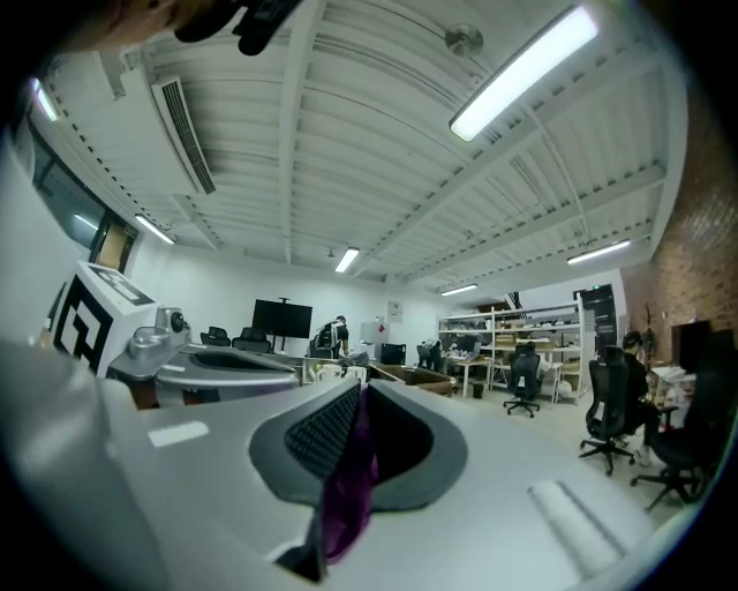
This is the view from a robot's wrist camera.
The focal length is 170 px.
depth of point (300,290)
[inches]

157.3 in

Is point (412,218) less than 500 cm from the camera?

yes

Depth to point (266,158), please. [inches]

58.7 in

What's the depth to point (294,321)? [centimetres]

360.0 cm

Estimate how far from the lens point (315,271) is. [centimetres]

420.1 cm

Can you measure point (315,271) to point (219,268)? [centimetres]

229.9 cm

